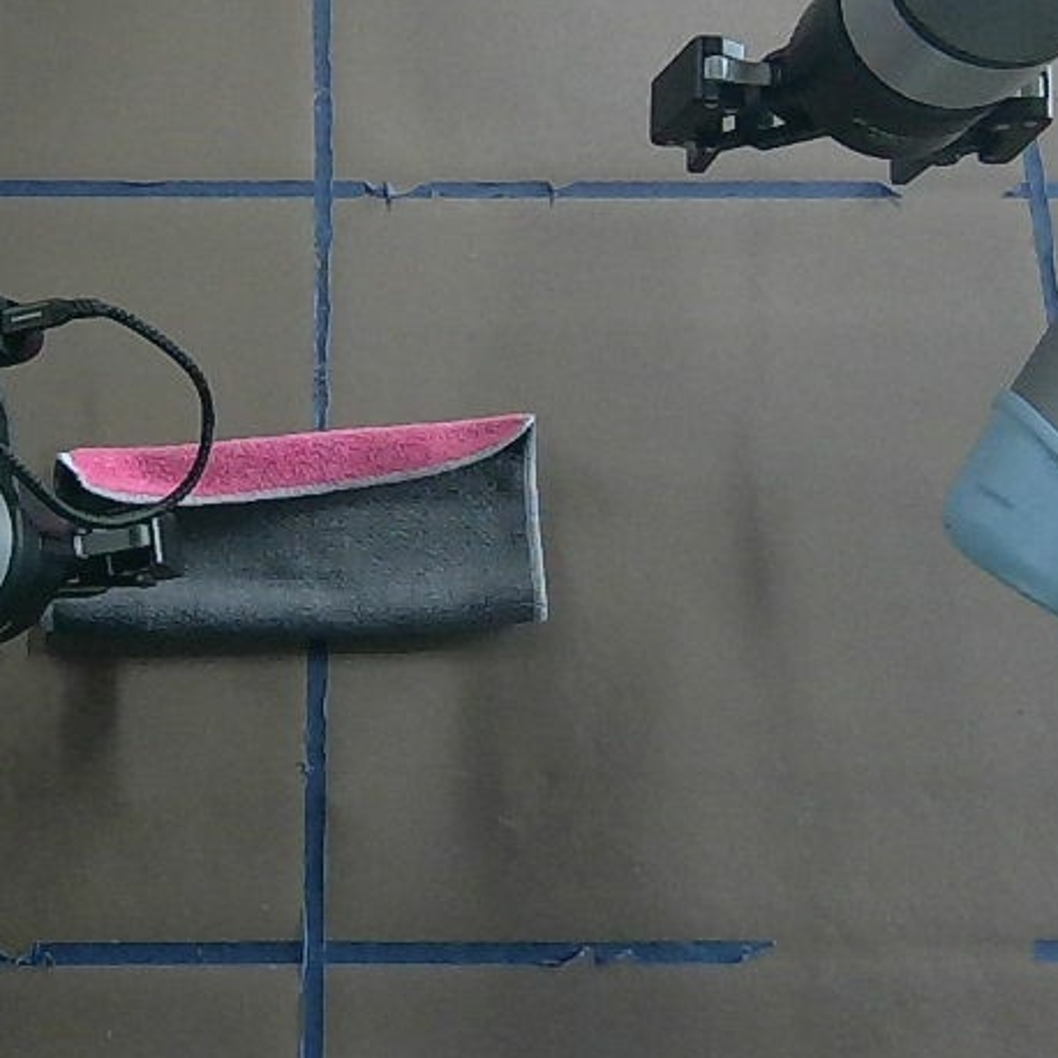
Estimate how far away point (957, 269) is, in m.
0.886
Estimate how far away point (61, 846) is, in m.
0.771
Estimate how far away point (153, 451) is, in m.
0.822
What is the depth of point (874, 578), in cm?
82.3
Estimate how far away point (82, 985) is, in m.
0.750
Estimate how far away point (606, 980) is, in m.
0.756
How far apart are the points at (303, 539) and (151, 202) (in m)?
0.213
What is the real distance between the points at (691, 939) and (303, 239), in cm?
40.8
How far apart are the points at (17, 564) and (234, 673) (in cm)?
20.6
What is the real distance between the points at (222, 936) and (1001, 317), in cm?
51.7
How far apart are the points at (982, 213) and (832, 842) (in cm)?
35.5
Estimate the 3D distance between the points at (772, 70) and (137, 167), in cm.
39.4
